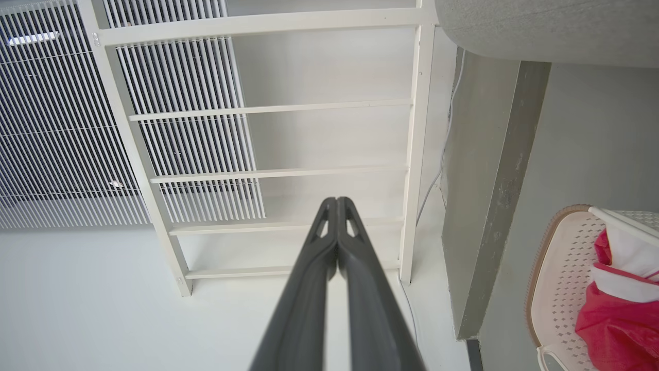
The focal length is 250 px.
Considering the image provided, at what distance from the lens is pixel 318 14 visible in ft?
2.09

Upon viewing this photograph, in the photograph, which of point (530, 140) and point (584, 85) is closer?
point (584, 85)

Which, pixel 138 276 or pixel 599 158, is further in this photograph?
pixel 138 276

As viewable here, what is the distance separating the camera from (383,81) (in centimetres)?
93.5

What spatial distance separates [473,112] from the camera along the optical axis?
74.5 cm

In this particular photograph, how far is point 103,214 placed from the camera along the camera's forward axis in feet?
3.55

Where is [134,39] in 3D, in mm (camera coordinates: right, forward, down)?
(-525, 652, -384)

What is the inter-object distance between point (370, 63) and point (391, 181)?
0.47 metres

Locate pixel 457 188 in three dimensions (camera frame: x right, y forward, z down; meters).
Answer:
(0.446, 0.875, 0.019)

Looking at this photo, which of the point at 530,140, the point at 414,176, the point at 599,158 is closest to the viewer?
the point at 599,158

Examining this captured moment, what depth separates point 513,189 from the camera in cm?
65.9

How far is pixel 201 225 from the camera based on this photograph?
3.168 ft

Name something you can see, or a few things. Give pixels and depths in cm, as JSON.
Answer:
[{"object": "basket", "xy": [555, 267], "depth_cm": 42.8}]

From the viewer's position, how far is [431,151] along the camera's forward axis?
1027mm

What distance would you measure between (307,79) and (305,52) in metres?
0.09

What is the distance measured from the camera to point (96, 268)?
1.03 metres

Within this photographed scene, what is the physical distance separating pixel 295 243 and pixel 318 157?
0.36 metres

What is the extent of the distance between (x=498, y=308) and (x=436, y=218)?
387 mm
